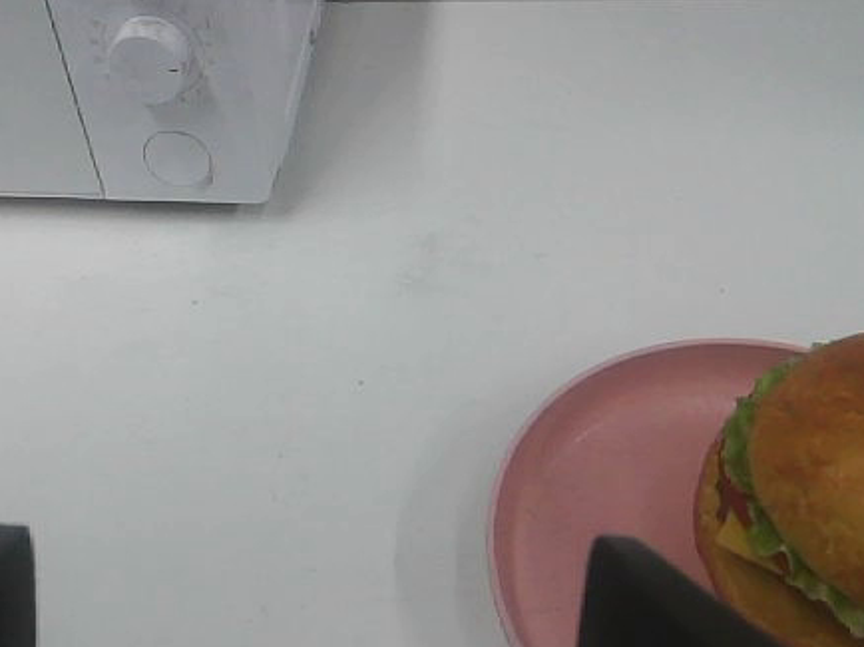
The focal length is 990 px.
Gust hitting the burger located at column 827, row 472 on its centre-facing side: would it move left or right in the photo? right
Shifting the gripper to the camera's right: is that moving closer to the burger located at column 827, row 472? yes
